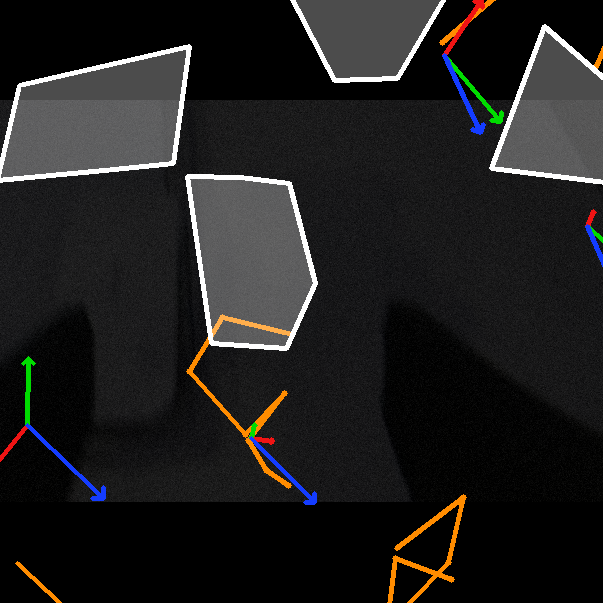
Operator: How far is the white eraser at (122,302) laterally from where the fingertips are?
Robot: left: 5.2cm
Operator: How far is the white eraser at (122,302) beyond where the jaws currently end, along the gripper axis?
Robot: 14.1cm
